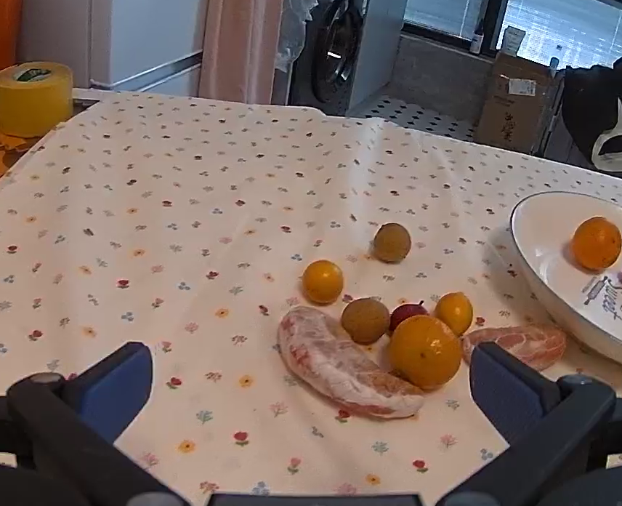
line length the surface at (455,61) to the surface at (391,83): 0.388 m.
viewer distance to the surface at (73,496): 0.059 m.
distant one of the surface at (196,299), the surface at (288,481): The surface at (196,299).
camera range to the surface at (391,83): 2.830 m.
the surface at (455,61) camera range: 2.613 m.
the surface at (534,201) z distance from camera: 0.407 m.
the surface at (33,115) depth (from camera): 0.434 m.
